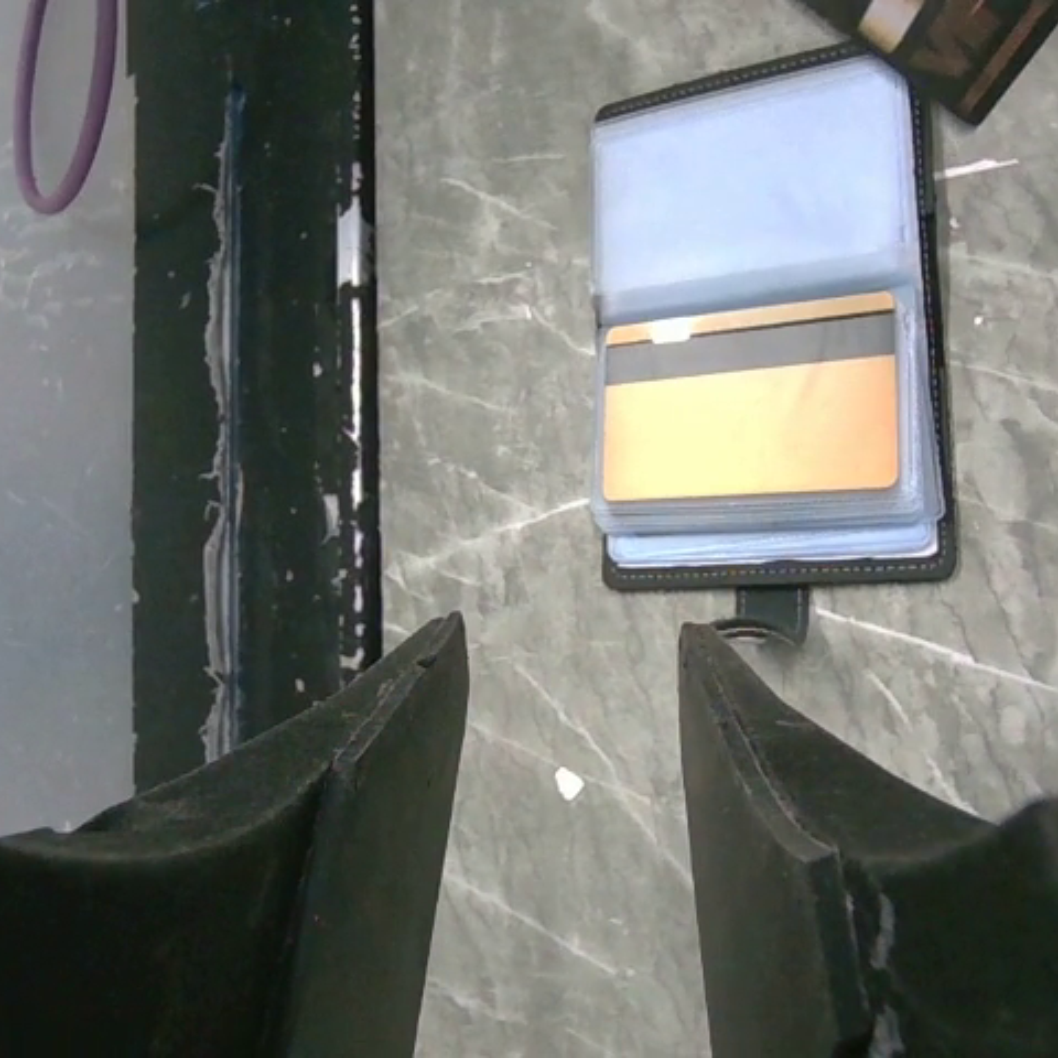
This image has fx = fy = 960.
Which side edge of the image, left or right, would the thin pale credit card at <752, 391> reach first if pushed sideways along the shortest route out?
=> right
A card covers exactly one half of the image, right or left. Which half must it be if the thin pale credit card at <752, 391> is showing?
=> left
